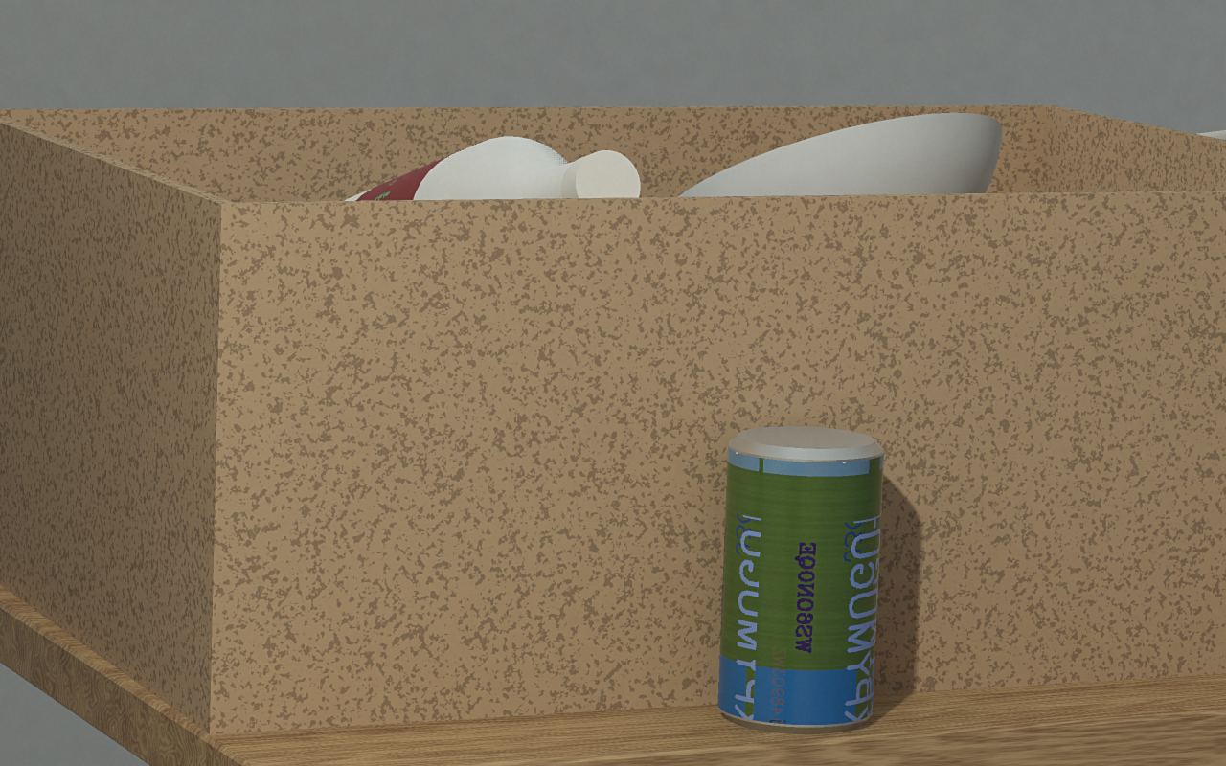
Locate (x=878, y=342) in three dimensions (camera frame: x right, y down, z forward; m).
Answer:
(0.115, -0.018, 1.974)

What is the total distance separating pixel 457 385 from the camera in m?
1.899

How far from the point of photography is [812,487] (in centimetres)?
189.8

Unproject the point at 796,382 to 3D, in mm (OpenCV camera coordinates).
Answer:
(79, 0, 1961)

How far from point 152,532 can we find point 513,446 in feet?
0.532

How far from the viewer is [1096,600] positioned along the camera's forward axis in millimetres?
2037

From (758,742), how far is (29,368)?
425 mm

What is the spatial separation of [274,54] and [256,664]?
293.9 centimetres

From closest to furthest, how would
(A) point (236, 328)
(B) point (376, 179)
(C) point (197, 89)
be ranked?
(A) point (236, 328)
(B) point (376, 179)
(C) point (197, 89)

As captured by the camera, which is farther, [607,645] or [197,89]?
[197,89]

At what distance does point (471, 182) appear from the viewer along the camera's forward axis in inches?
80.19

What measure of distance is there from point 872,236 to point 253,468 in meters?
0.293

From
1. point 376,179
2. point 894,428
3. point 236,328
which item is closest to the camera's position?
point 236,328

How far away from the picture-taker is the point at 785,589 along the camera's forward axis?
1905mm

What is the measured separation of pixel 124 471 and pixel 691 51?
9.005ft

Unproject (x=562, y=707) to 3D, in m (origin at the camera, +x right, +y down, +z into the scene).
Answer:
(-0.021, 0.138, 1.941)

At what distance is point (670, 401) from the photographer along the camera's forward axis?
1939mm

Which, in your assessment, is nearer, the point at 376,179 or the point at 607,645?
the point at 607,645

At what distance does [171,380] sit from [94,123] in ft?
1.135

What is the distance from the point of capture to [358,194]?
2.209 meters

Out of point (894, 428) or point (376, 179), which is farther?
point (376, 179)

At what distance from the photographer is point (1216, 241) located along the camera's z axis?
203.3cm

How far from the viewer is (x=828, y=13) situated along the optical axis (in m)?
4.648
